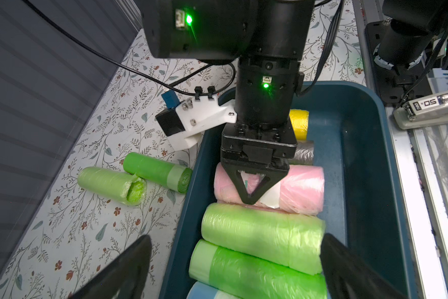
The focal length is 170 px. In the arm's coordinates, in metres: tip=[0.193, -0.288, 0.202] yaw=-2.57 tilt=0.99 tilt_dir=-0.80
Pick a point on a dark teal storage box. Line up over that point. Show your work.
Dark teal storage box: at (362, 214)
Spot straight below the gripper: (261, 243)
Gap right in the image: about 0.125 m
Gap up in the image: about 0.030 m
Image right, in the arm's axes = (cos(yaw), sin(yaw)) = (cos(-2.57), sin(-2.57)) = (-0.841, -0.541)
Image up, in the arm's axes = (-sin(yaw), cos(yaw)) = (0.541, -0.841)
Move = gap right * image right + gap up * image up = 0.125 * (-0.841, -0.541) + 0.030 * (0.541, -0.841) = (-0.089, -0.093) m
Target = tip + move = (0.193, -0.288) + (-0.089, -0.093) = (0.104, -0.381) m
Distance to move = sqrt((-0.089)^2 + (-0.093)^2) = 0.129 m
Already lined up (within 0.02 m)? 0.129 >= 0.02, so no
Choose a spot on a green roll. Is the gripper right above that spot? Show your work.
Green roll: at (281, 238)
Spot straight below the gripper: (261, 243)
Gap right in the image: about 0.020 m
Gap up in the image: about 0.004 m
Image right, in the arm's axes = (cos(yaw), sin(yaw)) = (cos(-2.57), sin(-2.57)) = (-0.841, -0.541)
Image up, in the arm's axes = (-sin(yaw), cos(yaw)) = (0.541, -0.841)
Move = gap right * image right + gap up * image up = 0.020 * (-0.841, -0.541) + 0.004 * (0.541, -0.841) = (-0.015, -0.014) m
Target = tip + move = (0.193, -0.288) + (-0.015, -0.014) = (0.178, -0.302) m
Distance to move = sqrt((-0.015)^2 + (-0.014)^2) = 0.021 m
Lined up (within 0.02 m)? 0.021 >= 0.02, so no
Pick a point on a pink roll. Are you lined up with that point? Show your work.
Pink roll: at (301, 199)
Spot straight below the gripper: (261, 243)
Gap right in the image: about 0.047 m
Gap up in the image: about 0.039 m
Image right, in the arm's axes = (cos(yaw), sin(yaw)) = (cos(-2.57), sin(-2.57)) = (-0.841, -0.541)
Image up, in the arm's axes = (-sin(yaw), cos(yaw)) = (0.541, -0.841)
Move = gap right * image right + gap up * image up = 0.047 * (-0.841, -0.541) + 0.039 * (0.541, -0.841) = (-0.018, -0.058) m
Target = tip + move = (0.193, -0.288) + (-0.018, -0.058) = (0.175, -0.346) m
Distance to move = sqrt((-0.018)^2 + (-0.058)^2) = 0.061 m
Lined up (within 0.02 m)? 0.061 >= 0.02, so no
